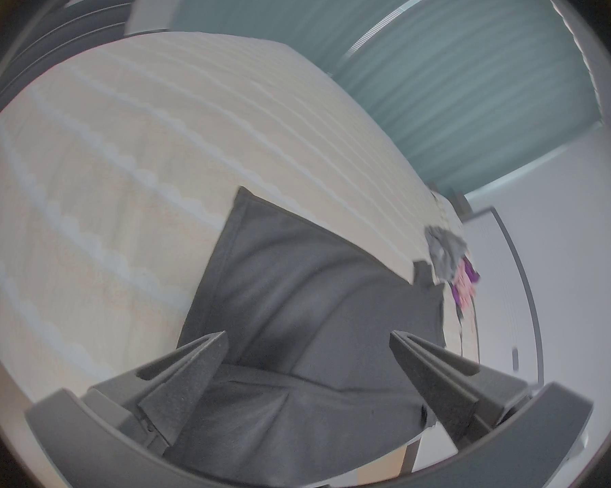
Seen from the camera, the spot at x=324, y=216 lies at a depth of 252 millimeters.
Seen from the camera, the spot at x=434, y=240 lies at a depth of 567 millimeters.
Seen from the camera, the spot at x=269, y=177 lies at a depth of 218 millimeters.
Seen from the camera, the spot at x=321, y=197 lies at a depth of 266 millimeters.
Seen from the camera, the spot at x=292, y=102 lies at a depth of 344 millimeters.
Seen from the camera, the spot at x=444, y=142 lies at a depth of 1133 millimeters.
